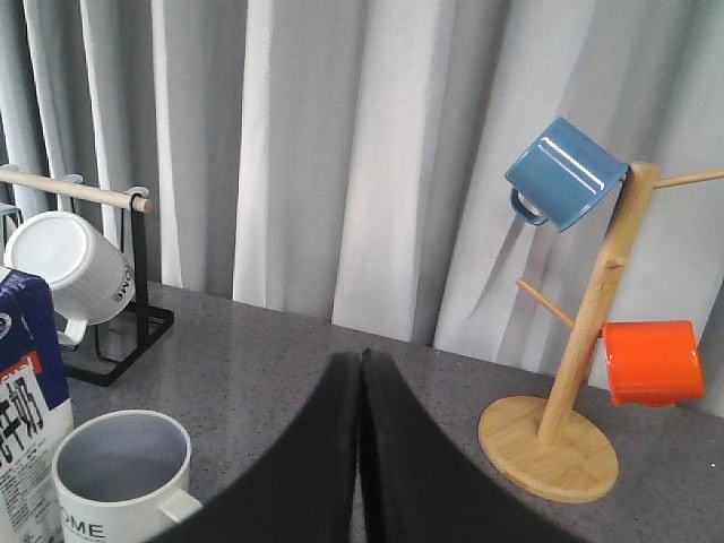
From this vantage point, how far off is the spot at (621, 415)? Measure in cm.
Around 61.6 cm.

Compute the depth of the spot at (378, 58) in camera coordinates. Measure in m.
That's 0.575 m.

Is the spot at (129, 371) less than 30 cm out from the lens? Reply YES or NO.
NO

